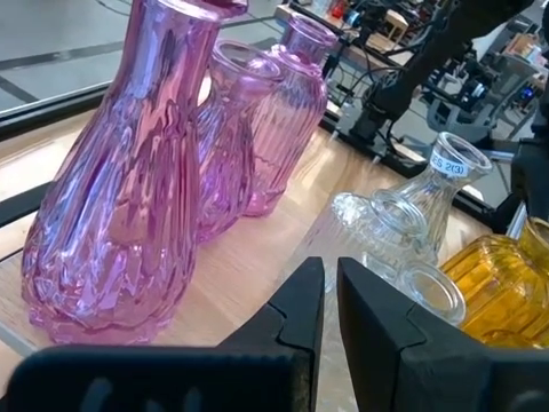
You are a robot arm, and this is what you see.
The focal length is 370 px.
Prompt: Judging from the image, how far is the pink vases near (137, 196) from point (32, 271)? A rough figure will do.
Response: 57 mm

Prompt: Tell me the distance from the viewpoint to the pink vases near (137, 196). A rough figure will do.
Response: 130 mm

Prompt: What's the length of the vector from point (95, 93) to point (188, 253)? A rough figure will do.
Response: 481 mm

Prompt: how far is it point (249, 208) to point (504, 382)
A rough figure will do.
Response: 233 mm

